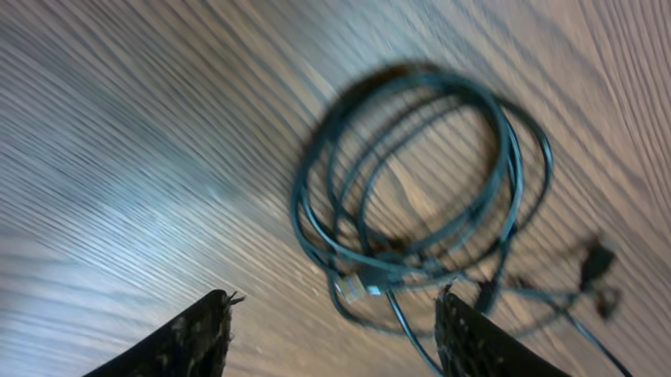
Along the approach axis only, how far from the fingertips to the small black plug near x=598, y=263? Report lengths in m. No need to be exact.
Roughly 0.15 meters

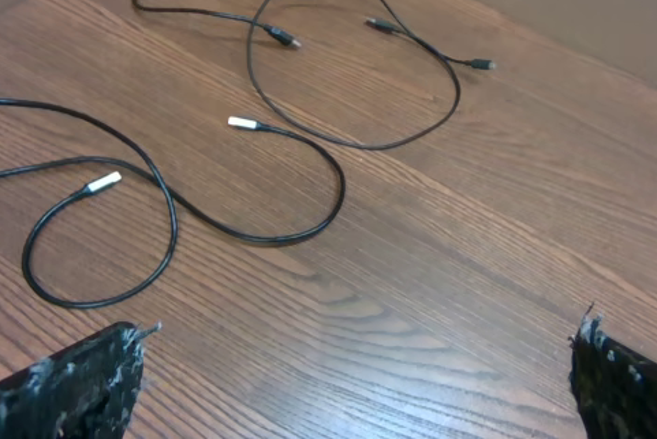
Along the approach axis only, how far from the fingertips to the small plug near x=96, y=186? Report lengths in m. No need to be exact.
Roughly 0.29 meters

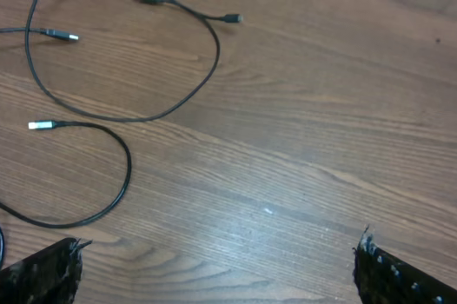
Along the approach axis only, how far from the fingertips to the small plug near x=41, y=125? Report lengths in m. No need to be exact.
Roughly 0.27 meters

